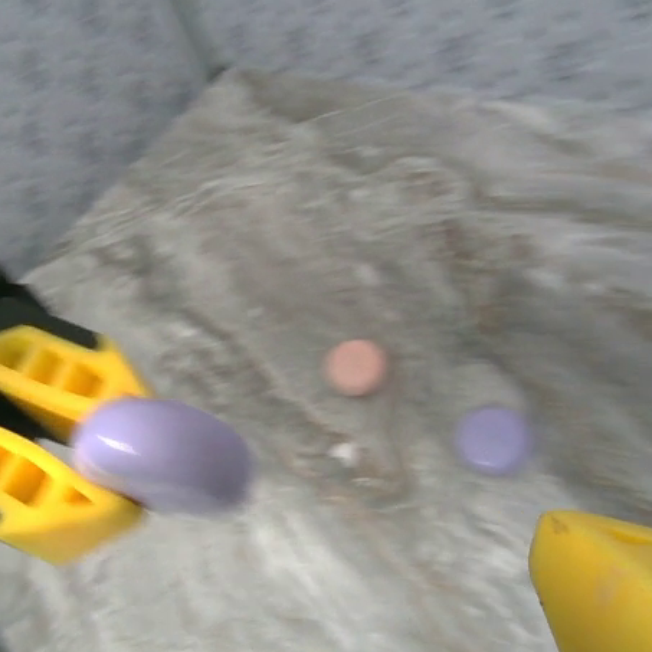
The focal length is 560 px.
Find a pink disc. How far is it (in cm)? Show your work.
Pixel: (356, 366)
Edge pixels: (324, 368), (386, 368)
Apparent span = 386 - 324 = 62 px
Physical span ≈ 5.1 cm
Distance from the camera = focal length * physical span / apparent span = 560 * 5.1 / 62 = 46.1 cm
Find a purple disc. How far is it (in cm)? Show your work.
Pixel: (492, 438)
Edge pixels: (493, 406), (493, 474)
Apparent span = 474 - 406 = 68 px
Physical span ≈ 4.8 cm
Distance from the camera = focal length * physical span / apparent span = 560 * 4.8 / 68 = 39.5 cm
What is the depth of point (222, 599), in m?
0.418
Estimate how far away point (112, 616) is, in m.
0.443
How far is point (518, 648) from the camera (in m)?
0.333
